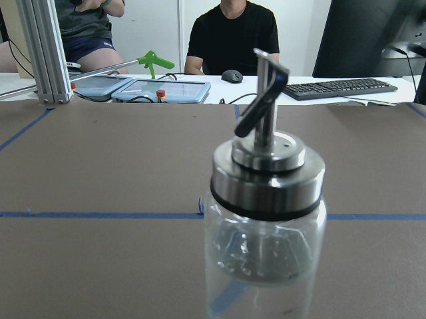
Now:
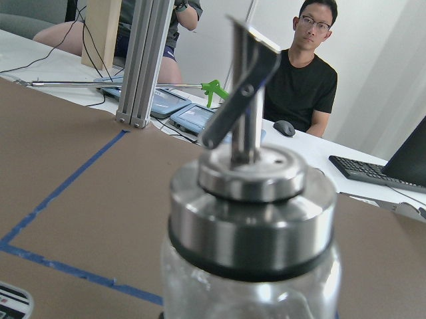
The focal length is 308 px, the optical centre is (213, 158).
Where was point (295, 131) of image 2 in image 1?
[243, 77]
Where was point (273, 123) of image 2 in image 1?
[221, 76]
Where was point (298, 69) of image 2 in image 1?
[234, 20]
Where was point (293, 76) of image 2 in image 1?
[231, 28]
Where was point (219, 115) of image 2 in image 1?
moved
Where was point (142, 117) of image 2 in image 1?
[63, 91]
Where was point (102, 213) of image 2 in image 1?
[22, 170]
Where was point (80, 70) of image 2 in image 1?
[20, 83]
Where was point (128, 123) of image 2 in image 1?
[53, 102]
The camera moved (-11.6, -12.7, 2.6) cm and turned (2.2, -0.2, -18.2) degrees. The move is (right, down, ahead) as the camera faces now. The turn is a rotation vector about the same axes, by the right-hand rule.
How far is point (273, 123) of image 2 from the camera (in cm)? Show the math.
Match in image 1: (221, 76)
Lens distortion: small
Without the rotation = (221, 76) rotated by (-2.2, 0.2, 18.2) degrees = (245, 95)
Disparity in x = 245 - 273 = -28 px
Pixels from centre = 245 - 213 = 32 px
Depth = (focal length · move right - pixels from centre · move ahead) / disparity = (308 · (-11.6) - 32 · 2.6) / (-28) = (-3572.8 - 83.2) / (-28) = -3656 / (-28) = 130.6 cm
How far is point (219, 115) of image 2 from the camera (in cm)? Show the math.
Match in image 1: it moved, so can't triangulate
Depth by eye ≈ 17.4 cm
